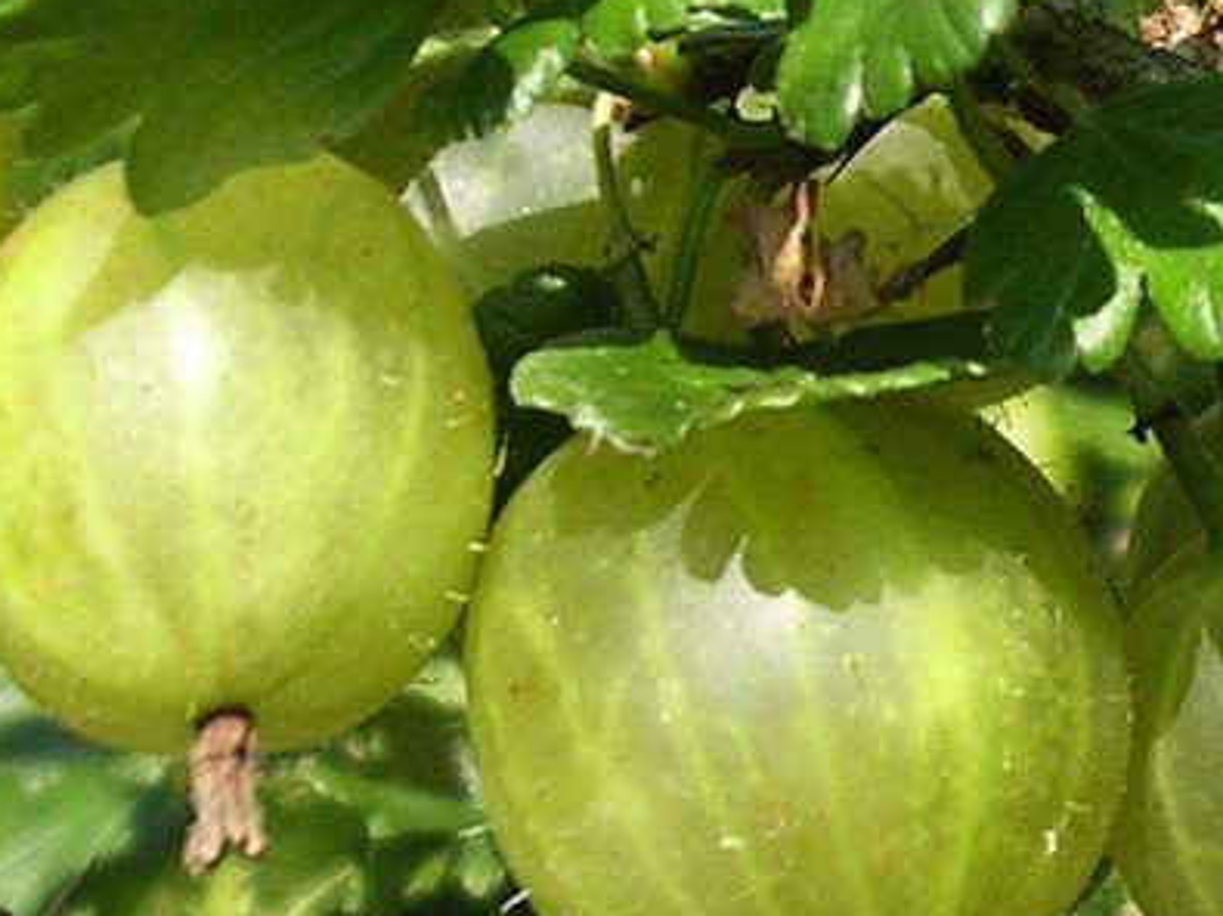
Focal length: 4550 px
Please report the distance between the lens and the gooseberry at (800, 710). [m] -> 0.132 meters or so.
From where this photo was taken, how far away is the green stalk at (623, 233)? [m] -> Close to 0.141 meters.
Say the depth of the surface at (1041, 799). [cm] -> It's roughly 13.4 centimeters from the lens.
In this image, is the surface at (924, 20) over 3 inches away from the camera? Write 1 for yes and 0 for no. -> 1
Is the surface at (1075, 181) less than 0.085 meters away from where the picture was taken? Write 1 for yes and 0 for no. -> 0
